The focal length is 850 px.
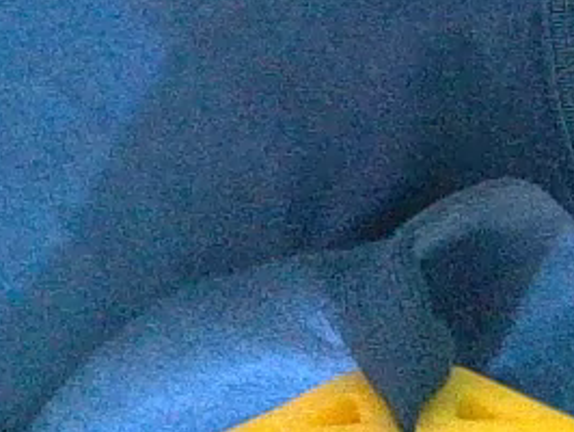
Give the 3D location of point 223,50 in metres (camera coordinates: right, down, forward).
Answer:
(-0.015, -0.040, 0.205)

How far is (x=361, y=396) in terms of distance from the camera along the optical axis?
8.7 centimetres

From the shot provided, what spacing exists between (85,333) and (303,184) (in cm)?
9.0

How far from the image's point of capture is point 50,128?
0.778ft

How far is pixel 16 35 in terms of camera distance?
229 mm

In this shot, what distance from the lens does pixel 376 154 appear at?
198mm

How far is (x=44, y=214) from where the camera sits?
250mm

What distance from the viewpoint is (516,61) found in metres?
0.177

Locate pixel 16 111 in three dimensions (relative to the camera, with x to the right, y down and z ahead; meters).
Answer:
(-0.073, -0.029, 0.240)

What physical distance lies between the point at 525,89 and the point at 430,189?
0.032 m

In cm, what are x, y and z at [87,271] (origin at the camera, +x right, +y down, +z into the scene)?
(-5.5, 1.4, 25.2)

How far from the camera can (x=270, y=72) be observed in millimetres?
202

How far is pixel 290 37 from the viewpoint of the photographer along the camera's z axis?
197mm

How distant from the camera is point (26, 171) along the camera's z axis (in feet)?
0.808
